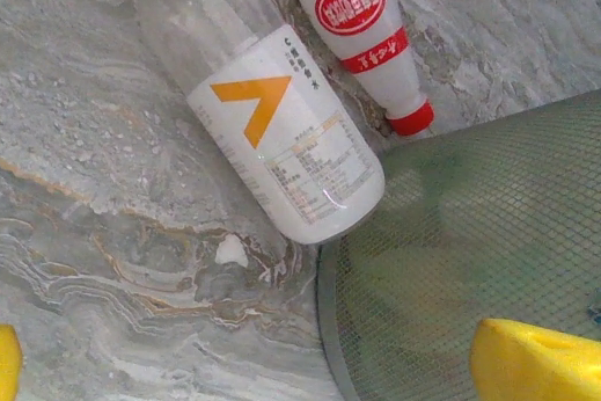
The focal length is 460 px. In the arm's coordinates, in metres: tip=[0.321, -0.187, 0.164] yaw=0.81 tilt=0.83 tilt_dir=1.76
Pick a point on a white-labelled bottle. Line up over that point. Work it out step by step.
White-labelled bottle: pixel (279, 136)
Spot straight below the gripper: (78, 301)
Gap right in the image ≈ 0.074 m
Gap up in the image ≈ 0.077 m
Image right, in the arm's axes = (cos(yaw), sin(yaw)) = (cos(0.81), sin(0.81)) = (0.689, 0.724)
Image up, in the arm's axes = (-sin(yaw), cos(yaw)) = (-0.724, 0.689)
Move = gap right × image right + gap up × image up = 0.074 × (0.689, 0.724) + 0.077 × (-0.724, 0.689) = (-0.005, 0.107) m
New position = tip + move = (0.321, -0.187) + (-0.005, 0.107) = (0.316, -0.080) m
Distance to move = √((-0.005)² + 0.107²) = 0.107 m
Lined up already (within 0.02 m)? 0.107 ≥ 0.02, so no
